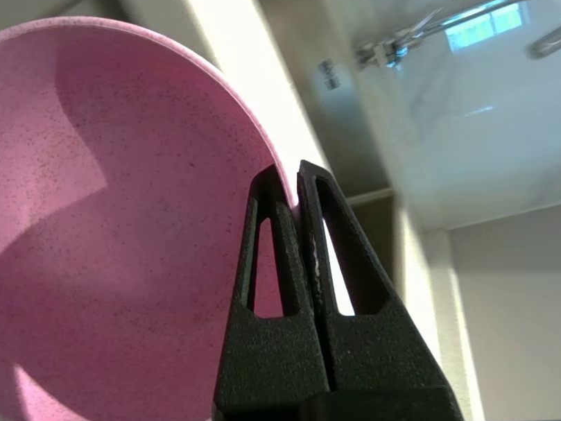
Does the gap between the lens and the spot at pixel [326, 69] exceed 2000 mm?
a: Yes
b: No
b
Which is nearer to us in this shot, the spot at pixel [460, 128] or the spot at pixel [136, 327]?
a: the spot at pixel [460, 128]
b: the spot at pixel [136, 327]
b
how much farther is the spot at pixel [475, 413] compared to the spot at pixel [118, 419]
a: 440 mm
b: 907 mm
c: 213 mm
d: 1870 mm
a
